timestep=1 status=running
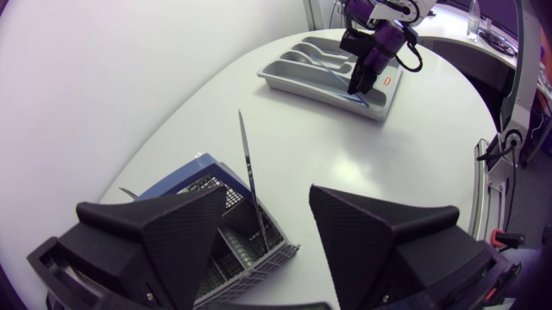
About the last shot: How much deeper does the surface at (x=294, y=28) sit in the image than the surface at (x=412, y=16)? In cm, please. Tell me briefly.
About 85.4 cm further away.

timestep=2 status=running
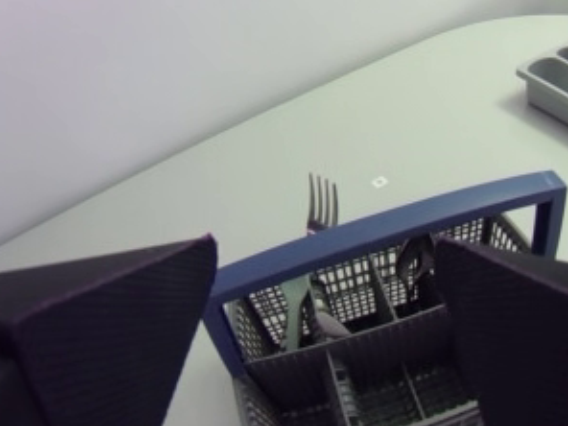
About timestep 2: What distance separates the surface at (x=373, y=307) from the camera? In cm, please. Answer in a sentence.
Its depth is about 38.2 cm.

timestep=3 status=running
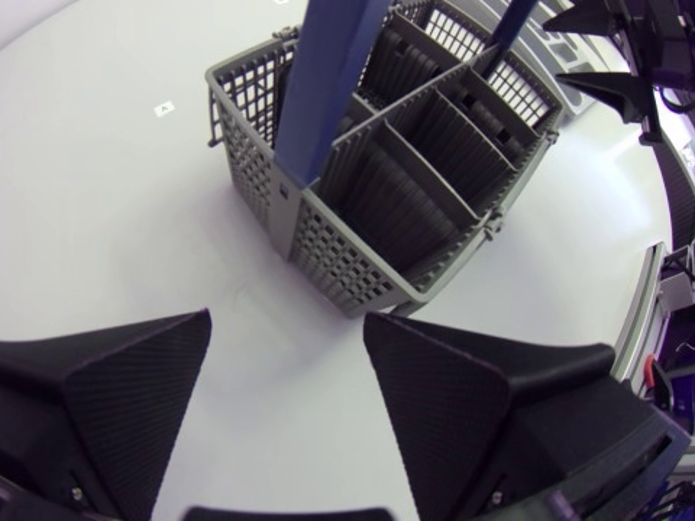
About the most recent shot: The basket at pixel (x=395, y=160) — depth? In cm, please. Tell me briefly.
17.0 cm or so.

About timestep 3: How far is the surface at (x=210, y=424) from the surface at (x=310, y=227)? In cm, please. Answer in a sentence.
I get 15.6 cm.

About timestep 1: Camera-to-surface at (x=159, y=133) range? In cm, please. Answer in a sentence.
Its depth is about 59.1 cm.

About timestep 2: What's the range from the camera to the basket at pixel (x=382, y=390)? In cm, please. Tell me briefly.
Depth: 33.7 cm.

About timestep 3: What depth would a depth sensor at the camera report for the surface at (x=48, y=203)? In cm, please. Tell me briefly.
Close to 19.7 cm.

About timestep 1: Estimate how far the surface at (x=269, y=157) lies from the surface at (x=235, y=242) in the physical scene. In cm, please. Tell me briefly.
About 21.6 cm apart.

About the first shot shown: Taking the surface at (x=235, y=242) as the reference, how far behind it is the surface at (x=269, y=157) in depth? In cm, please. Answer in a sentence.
The surface at (x=269, y=157) is 19.1 cm farther back.

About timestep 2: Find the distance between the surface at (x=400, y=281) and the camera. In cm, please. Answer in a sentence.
The camera is 33.2 cm from the surface at (x=400, y=281).

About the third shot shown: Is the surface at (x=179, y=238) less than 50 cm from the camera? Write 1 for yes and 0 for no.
1

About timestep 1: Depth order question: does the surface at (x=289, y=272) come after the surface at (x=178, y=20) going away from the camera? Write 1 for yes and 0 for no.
0

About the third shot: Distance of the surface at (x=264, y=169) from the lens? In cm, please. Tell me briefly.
Estimated at 15.2 cm.

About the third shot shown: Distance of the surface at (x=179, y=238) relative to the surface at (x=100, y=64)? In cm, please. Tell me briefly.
Looks like 25.5 cm.

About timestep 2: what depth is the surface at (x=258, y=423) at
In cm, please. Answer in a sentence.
It's 26.2 cm away.

